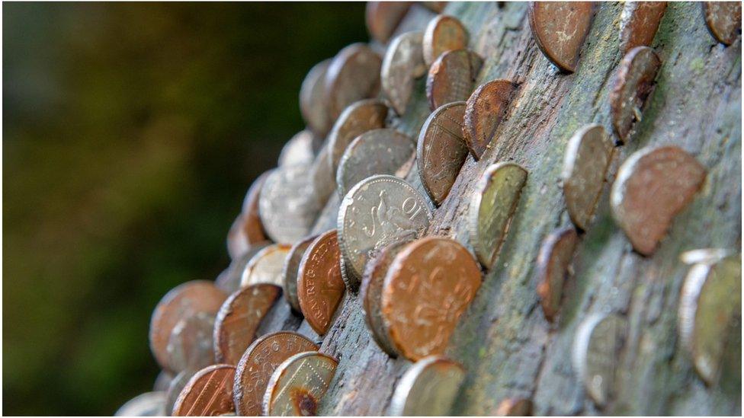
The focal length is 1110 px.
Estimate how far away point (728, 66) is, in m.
0.230
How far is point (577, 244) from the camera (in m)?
0.223
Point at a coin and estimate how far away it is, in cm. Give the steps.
Pixel: (428, 295)
Edge pixels: (403, 355), (449, 238)
Span in pixels = √((449 − 403)² + (355 − 238)²) = 126 px
Physical span ≈ 2.5 cm
Distance from the camera = focal length × physical span ÷ span in pixels = 1110 × 2.5 ÷ 126 = 22.0 cm
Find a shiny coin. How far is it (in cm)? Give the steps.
Pixel: (653, 193)
Edge pixels: (627, 237), (681, 148)
Span in pixels = √((681 − 627)² + (237 − 148)²) = 104 px
Physical span ≈ 2.0 cm
Distance from the camera = focal length × physical span ÷ span in pixels = 1110 × 2.0 ÷ 104 = 21.3 cm
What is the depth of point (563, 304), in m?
0.218
